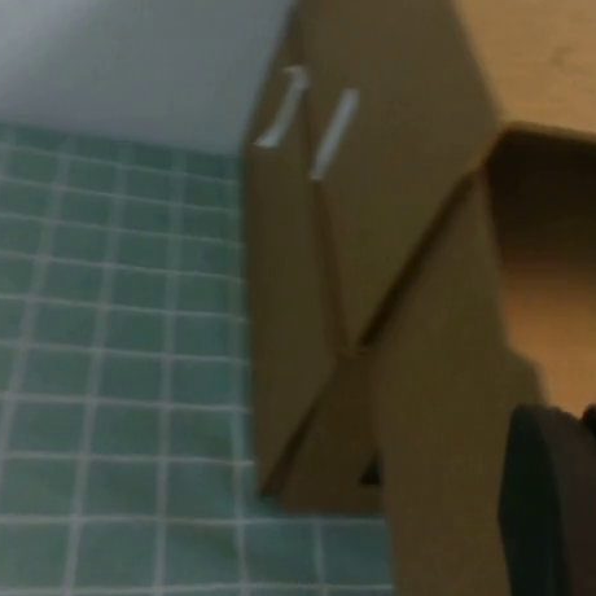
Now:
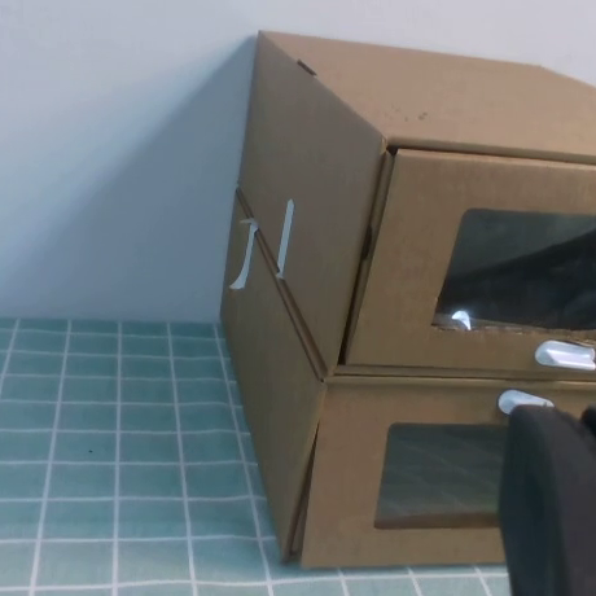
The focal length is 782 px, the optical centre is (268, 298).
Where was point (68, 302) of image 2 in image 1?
[62, 116]
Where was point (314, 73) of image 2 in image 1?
out of view
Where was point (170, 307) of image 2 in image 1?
[180, 134]
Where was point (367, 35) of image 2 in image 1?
out of view
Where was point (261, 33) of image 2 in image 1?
out of view
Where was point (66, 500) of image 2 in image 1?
[37, 396]
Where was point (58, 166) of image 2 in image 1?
out of view
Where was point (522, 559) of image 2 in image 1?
on the gripper
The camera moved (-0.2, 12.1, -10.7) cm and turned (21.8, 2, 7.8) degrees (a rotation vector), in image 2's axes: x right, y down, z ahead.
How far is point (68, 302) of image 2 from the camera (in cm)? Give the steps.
Same point in image 1: (62, 116)
Lens distortion: small
With the camera's turn undone = (62, 116) rotated by (-21.8, -2, -7.8) degrees = (32, 448)
Parallax in y = 448 - 302 = 146 px
Pixels from centre = 448 - 298 = 150 px
Depth = (focal length × move down - pixels from centre × move ahead) / parallax = (782 × 12.1 - 150 × (-10.7)) / 146 = (9462.2 - (-1605)) / 146 = 11067.2 / 146 = 75.8 cm
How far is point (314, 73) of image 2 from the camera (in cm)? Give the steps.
Same point in image 1: out of view, so can't triangulate
Depth ≈ 51.8 cm
